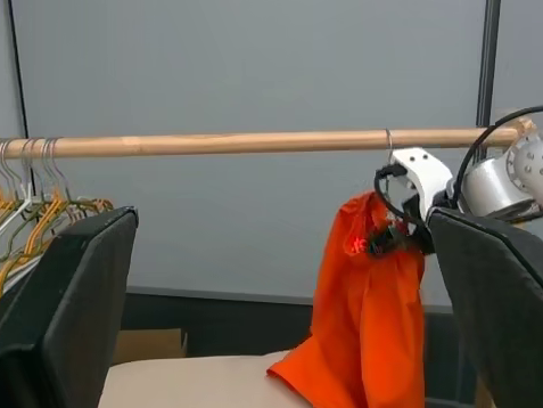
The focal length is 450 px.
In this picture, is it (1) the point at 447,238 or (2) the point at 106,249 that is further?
(1) the point at 447,238

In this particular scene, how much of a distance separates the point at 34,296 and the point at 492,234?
0.263 feet

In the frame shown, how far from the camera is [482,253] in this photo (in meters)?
0.09

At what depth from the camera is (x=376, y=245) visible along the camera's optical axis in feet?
1.59

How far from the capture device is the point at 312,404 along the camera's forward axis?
52.6 cm

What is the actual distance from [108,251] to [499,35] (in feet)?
3.76

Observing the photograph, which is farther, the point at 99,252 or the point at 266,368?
the point at 266,368

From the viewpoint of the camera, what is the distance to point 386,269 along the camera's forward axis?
1.637 ft

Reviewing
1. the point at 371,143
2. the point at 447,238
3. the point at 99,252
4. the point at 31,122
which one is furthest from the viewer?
the point at 31,122

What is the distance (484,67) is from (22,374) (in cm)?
115.2

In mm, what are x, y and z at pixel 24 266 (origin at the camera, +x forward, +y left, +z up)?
(506, 292, -74)

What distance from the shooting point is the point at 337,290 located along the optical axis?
54.4cm

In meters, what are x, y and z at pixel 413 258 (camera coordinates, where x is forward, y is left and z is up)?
(0.487, -0.150, -0.057)

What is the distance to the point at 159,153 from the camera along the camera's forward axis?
601 millimetres

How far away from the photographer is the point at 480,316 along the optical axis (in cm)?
9.0

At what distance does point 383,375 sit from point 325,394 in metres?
0.08

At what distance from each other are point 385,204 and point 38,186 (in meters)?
0.44

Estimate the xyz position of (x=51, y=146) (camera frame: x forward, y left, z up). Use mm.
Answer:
(545, 278, 73)

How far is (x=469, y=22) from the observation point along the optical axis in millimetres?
1021

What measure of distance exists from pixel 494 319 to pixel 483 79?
1100 millimetres

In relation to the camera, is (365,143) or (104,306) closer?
(104,306)

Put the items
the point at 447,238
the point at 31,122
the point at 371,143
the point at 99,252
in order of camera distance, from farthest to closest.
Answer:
the point at 31,122
the point at 371,143
the point at 447,238
the point at 99,252

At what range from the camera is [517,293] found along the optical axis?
0.08m
